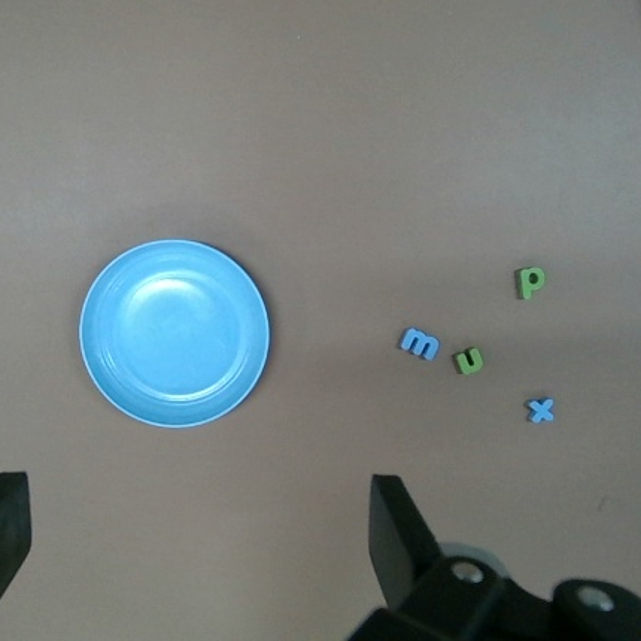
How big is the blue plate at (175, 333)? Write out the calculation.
True size ≈ 20.1 cm
Edges: (79, 333), (270, 333)
Apparent size = 270 − 79 = 191 px
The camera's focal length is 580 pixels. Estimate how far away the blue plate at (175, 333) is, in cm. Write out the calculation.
Distance from the camera = focal length × true size ÷ apparent size = 580 × 20.1 ÷ 191 = 61.0 cm
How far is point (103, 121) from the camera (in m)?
0.612
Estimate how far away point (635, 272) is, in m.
0.604
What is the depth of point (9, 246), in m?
0.627
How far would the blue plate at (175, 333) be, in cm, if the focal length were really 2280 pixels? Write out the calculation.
Distance from the camera = focal length × true size ÷ apparent size = 2280 × 20.1 ÷ 191 = 239.9 cm
